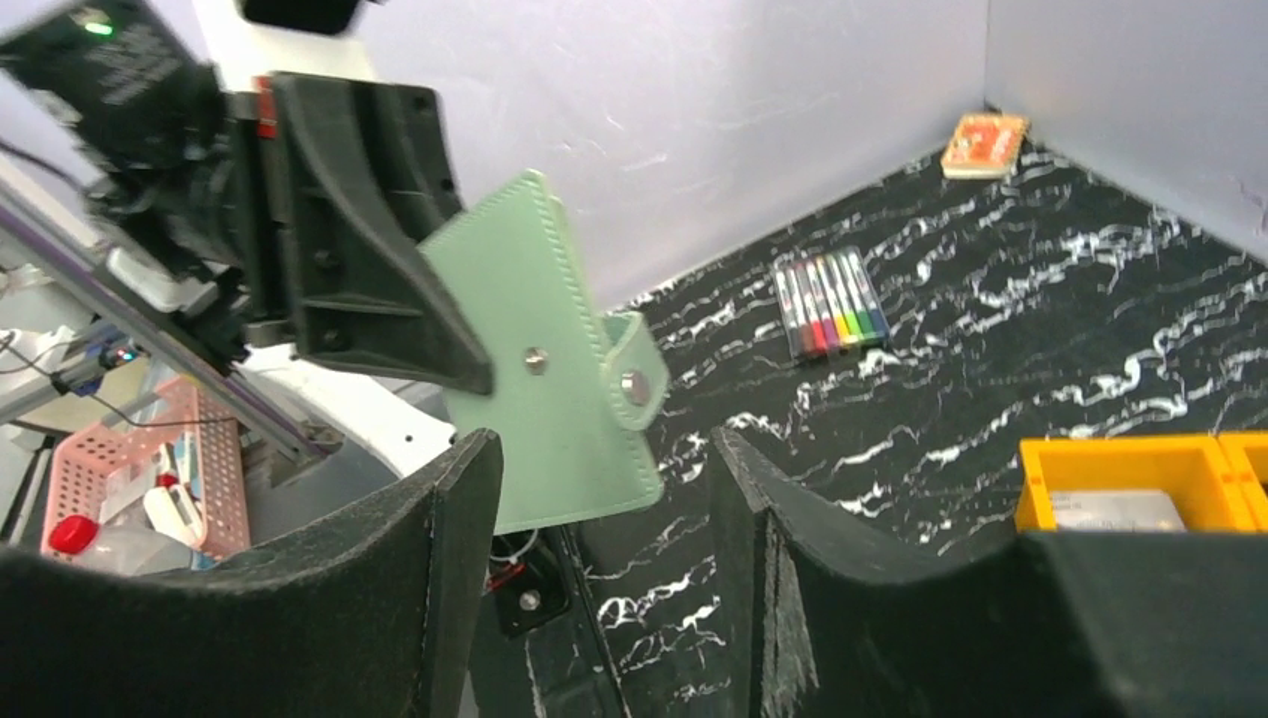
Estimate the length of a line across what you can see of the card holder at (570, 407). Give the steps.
Physical size: about 10.4 cm
Opposite edges: (480, 203), (608, 514)
Apparent size = sqrt((608 - 480)^2 + (514 - 203)^2) = 336 px
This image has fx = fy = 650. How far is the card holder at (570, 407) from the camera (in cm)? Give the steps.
Depth = focal length * physical size / apparent size = 650 * 10.4 / 336 = 20.1 cm
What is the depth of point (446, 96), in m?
0.659
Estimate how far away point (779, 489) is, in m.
0.101
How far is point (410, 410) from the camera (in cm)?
56.1
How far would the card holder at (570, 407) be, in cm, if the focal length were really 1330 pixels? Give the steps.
Depth = focal length * physical size / apparent size = 1330 * 10.4 / 336 = 41.2 cm
